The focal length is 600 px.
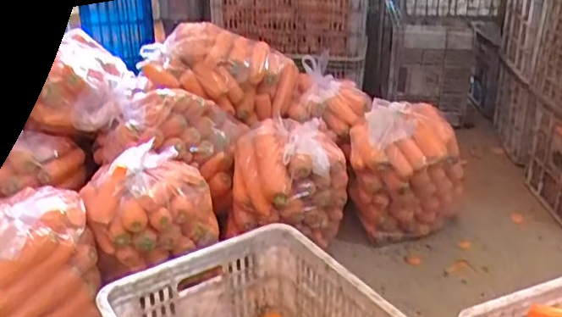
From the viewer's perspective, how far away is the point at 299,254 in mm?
1051

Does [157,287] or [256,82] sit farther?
[256,82]

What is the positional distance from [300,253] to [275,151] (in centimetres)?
39.7

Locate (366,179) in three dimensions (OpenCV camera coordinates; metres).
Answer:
(0.209, 0.051, 1.453)

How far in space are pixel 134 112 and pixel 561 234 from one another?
1140 millimetres

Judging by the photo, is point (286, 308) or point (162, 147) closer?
point (286, 308)

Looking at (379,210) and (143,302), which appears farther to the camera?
(379,210)

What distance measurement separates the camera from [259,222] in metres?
1.375

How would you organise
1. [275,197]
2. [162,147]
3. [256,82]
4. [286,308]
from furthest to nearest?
[256,82]
[162,147]
[275,197]
[286,308]

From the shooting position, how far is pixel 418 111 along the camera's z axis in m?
1.518

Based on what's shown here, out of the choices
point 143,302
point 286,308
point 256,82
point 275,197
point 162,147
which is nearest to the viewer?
point 143,302

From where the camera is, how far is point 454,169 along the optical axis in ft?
5.114

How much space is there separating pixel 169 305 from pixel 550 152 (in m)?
1.245

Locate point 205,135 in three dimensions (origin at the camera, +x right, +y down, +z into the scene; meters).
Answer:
(-0.191, -0.059, 1.506)

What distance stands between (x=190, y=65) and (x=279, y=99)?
29.1cm

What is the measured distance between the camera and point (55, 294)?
1.113m

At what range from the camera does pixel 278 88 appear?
1.751 meters

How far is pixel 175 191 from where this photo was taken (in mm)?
1206

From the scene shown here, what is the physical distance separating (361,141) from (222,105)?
412mm

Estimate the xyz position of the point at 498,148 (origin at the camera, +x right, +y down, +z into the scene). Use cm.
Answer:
(79.1, -3.5, 216.4)

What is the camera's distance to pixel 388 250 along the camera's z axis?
1510mm

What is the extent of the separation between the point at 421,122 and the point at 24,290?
96.2cm

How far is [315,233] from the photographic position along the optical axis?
1416 millimetres
